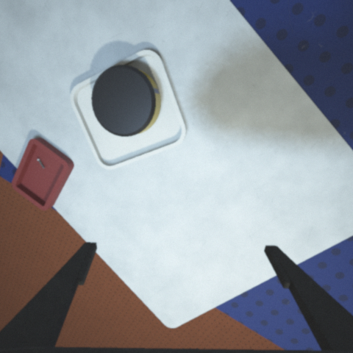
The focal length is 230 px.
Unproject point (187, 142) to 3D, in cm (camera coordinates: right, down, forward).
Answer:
(1.4, -4.7, 31.2)

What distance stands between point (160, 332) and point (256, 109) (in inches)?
59.24

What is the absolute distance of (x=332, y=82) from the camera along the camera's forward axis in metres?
0.268

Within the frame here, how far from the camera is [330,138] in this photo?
0.282m

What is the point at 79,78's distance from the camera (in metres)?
0.313

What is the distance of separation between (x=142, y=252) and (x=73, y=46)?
0.322 m

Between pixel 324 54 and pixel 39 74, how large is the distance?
0.368 meters

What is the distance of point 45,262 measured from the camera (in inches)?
54.45

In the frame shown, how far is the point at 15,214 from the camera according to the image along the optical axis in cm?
132.2

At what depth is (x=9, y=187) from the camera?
1.273 metres

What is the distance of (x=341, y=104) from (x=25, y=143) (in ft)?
1.460

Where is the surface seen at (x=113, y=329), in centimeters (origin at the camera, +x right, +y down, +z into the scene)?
(-40.6, 97.5, 143.4)

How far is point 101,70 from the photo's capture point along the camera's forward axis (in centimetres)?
30.5

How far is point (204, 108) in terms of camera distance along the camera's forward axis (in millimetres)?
296

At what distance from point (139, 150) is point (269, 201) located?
19.3cm

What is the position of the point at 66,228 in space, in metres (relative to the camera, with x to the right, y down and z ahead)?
(-0.639, 0.303, 1.282)

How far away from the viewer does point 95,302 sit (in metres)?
1.398
